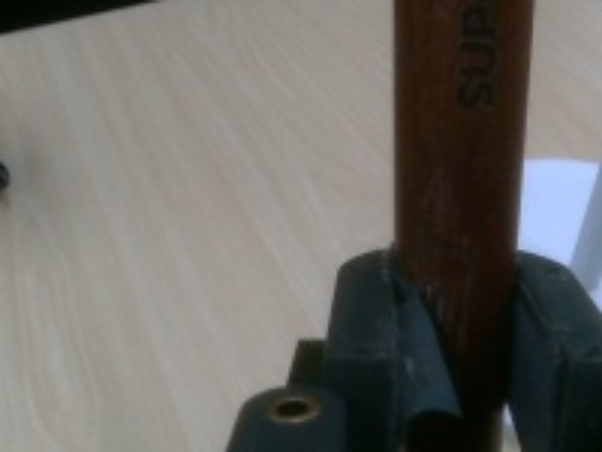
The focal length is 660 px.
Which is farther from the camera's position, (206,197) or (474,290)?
(206,197)

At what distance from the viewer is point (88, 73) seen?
552 millimetres

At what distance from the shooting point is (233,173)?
454 millimetres

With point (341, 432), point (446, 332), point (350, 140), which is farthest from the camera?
point (350, 140)

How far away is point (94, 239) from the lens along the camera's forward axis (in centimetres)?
42.0

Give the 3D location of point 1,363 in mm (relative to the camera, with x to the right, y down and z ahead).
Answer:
(-155, 72, 362)

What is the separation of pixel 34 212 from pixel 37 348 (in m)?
0.110

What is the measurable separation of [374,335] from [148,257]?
1.123 feet

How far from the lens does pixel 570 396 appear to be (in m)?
0.070

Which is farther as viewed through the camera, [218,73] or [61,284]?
[218,73]

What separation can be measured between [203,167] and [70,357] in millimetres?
158

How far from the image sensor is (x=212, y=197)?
43.8 cm

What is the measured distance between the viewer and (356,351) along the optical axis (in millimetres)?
74

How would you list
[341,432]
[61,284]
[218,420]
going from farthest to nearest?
[61,284]
[218,420]
[341,432]

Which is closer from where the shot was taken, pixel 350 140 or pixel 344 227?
pixel 344 227

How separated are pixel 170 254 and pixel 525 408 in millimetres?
339

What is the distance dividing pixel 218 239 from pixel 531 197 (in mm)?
198

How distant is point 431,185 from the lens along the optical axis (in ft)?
0.267

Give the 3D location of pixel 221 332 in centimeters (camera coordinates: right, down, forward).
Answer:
(-4.2, 5.8, 36.1)

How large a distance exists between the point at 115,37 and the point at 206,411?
1.233 feet

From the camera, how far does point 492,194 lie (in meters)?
0.081

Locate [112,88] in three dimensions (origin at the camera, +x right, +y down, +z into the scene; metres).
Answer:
(-0.143, -0.105, 0.534)

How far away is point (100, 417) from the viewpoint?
332 mm
